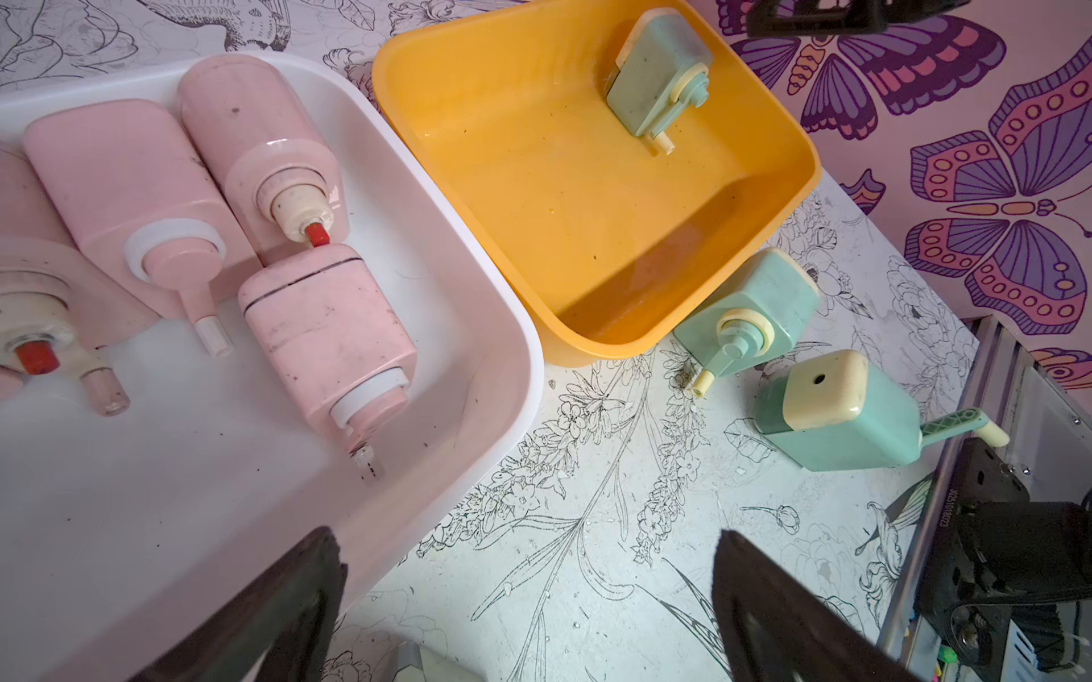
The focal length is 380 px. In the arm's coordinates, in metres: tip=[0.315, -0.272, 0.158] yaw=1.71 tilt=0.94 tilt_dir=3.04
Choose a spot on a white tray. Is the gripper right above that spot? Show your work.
White tray: at (153, 503)
Where the gripper would land: (453, 534)
Gap right in the picture: about -0.145 m
Gap up in the picture: about 0.014 m
Picture right, in the arm's axes = (cos(yaw), sin(yaw)) = (cos(1.71), sin(1.71)) = (-0.139, 0.990)
Picture up, in the arm's axes = (-sin(yaw), cos(yaw)) = (-0.990, -0.139)
Move = gap right * picture right + gap up * picture up = -0.145 * (-0.139, 0.990) + 0.014 * (-0.990, -0.139) = (0.006, -0.145) m
Goal = tip + move = (0.315, -0.272) + (0.006, -0.145) = (0.321, -0.417) m
Length of the move = sqrt(0.006^2 + (-0.145)^2) = 0.145 m
Lined up (within 0.02 m)? 0.145 >= 0.02, so no
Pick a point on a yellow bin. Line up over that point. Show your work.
Yellow bin: at (616, 231)
Where the gripper would land: (453, 534)
Gap right in the picture: about 0.123 m
Gap up in the picture: about 0.223 m
Picture right, in the arm's axes = (cos(yaw), sin(yaw)) = (cos(1.71), sin(1.71)) = (-0.139, 0.990)
Picture up, in the arm's axes = (-sin(yaw), cos(yaw)) = (-0.990, -0.139)
Move = gap right * picture right + gap up * picture up = 0.123 * (-0.139, 0.990) + 0.223 * (-0.990, -0.139) = (-0.238, 0.091) m
Goal = tip + move = (0.315, -0.272) + (-0.238, 0.091) = (0.077, -0.181) m
Length of the move = sqrt((-0.238)^2 + 0.091^2) = 0.255 m
Already lined up (within 0.02 m)? 0.255 >= 0.02, so no
